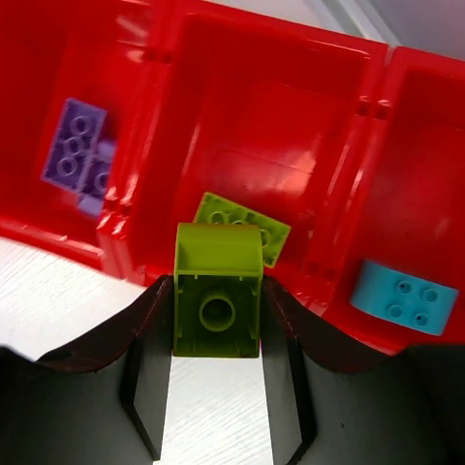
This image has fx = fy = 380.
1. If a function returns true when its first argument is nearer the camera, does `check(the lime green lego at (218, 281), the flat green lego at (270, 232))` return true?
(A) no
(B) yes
B
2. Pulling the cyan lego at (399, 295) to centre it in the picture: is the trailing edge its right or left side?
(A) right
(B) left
A
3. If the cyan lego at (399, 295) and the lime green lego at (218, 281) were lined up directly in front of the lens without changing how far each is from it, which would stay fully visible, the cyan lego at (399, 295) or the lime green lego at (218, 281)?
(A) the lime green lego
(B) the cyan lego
A
